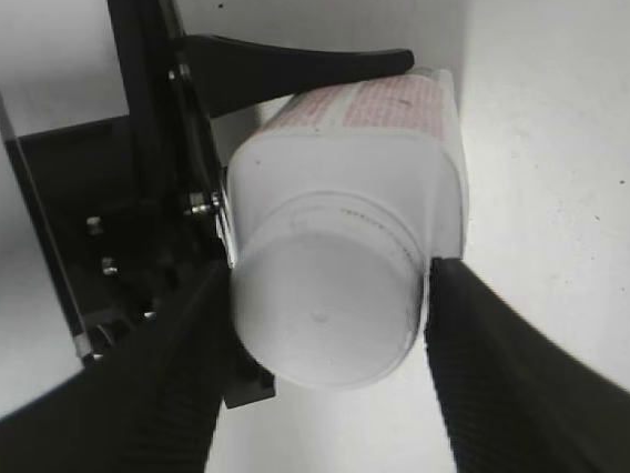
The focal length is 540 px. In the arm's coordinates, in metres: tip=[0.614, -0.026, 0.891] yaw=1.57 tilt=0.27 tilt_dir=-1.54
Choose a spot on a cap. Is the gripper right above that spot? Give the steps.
Cap: pixel (324, 318)
Going straight down, the gripper lands at: (331, 300)
Gap right in the image: about 0.003 m
Gap up in the image: about 0.008 m, ignoring height (the point only appears below the landing spot because of the viewpoint)
Image right, in the arm's axes = (cos(yaw), sin(yaw)) = (cos(1.57), sin(1.57)) = (0.001, 1.000)
Image up, in the arm's axes = (-sin(yaw), cos(yaw)) = (-1.000, 0.001)
Move = gap right * image right + gap up * image up = 0.003 * (0.001, 1.000) + 0.008 * (-1.000, 0.001) = (-0.008, 0.003) m
New position = tip + move = (0.614, -0.026) + (-0.008, 0.003) = (0.606, -0.023) m
Length of the move = sqrt((-0.008)^2 + 0.003^2) = 0.009 m
Lined up (within 0.02 m)? 0.009 < 0.02, so yes
